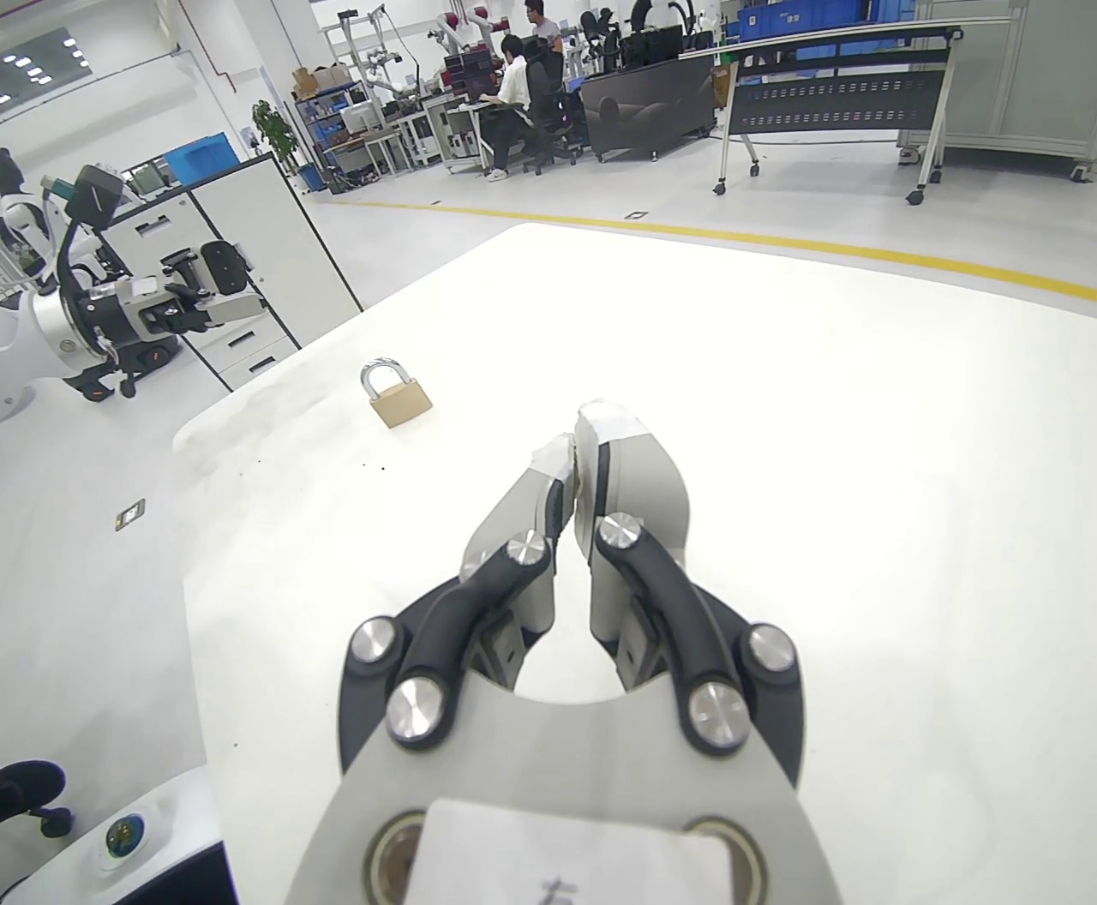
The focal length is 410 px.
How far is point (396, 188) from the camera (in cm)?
566.6
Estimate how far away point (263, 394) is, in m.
0.514
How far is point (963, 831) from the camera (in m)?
0.122
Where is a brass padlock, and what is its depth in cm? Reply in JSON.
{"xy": [405, 400], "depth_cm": 37.6}
